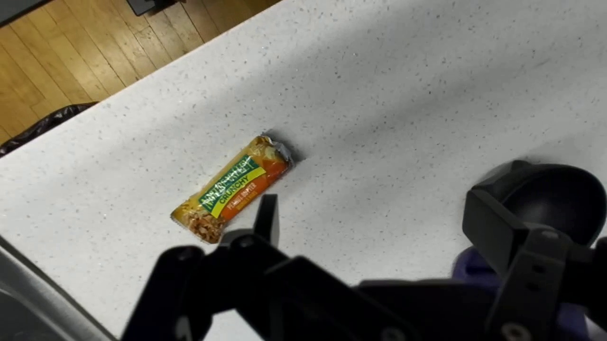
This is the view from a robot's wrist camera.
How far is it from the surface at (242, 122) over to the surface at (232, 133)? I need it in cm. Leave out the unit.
1.3

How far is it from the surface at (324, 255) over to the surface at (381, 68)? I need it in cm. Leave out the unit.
20.7

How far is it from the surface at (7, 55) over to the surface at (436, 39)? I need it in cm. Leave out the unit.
124.8

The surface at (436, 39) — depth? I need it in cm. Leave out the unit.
31.4

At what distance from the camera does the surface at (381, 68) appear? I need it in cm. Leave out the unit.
31.8

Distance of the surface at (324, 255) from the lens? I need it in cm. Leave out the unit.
38.8

